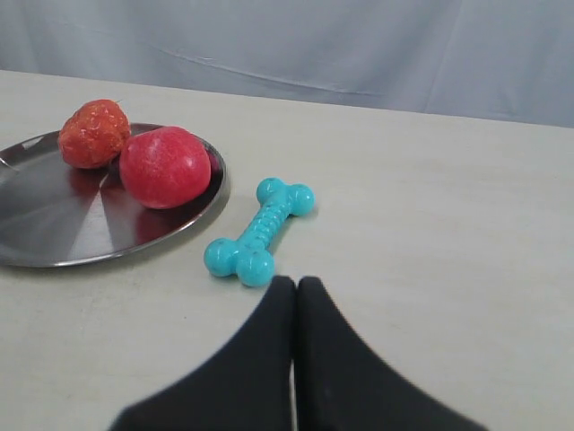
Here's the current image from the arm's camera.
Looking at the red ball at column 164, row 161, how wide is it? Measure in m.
Close to 0.083 meters.
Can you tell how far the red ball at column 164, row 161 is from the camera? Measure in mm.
Depth: 402 millimeters.
